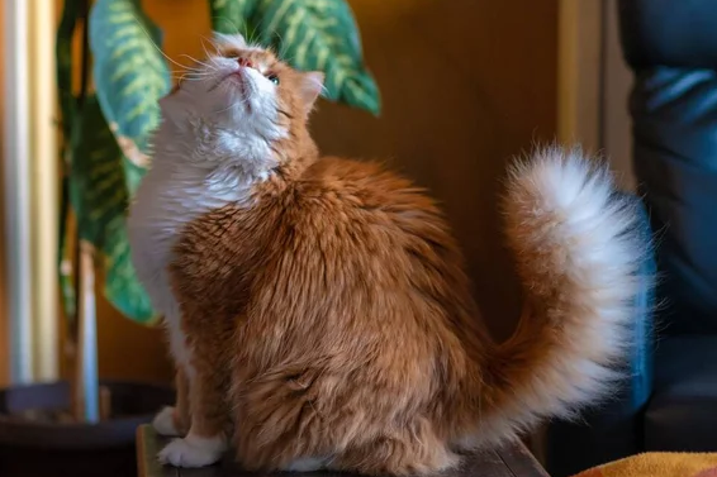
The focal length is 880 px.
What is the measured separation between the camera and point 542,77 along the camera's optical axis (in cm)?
180

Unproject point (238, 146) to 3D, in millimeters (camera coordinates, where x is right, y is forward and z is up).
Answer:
(-141, 1036, 109)

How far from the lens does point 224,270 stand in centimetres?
104

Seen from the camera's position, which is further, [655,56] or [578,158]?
[655,56]

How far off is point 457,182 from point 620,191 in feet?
2.14

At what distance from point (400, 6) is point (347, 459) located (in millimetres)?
1047

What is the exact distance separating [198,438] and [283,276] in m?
0.23

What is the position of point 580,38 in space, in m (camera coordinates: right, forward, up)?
(0.44, 1.73, 0.39)

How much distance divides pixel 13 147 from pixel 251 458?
100 centimetres

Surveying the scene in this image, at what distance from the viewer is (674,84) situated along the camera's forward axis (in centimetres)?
149

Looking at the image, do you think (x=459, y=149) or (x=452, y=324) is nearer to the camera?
(x=452, y=324)

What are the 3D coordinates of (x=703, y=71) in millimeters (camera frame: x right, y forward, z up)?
(593, 1509, 287)

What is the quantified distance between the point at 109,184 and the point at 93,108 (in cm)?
13

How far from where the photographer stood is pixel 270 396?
1.01 metres

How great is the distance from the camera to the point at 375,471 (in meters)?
1.02

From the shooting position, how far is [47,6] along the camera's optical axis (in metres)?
1.71

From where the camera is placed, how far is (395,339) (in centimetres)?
101

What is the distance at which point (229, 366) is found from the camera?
104 centimetres

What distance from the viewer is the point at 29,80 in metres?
1.73

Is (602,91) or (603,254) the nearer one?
(603,254)

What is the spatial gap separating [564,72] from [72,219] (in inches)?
40.6

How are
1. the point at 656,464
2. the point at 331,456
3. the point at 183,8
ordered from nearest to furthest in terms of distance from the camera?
the point at 656,464 < the point at 331,456 < the point at 183,8

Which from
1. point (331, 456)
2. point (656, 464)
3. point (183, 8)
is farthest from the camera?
point (183, 8)
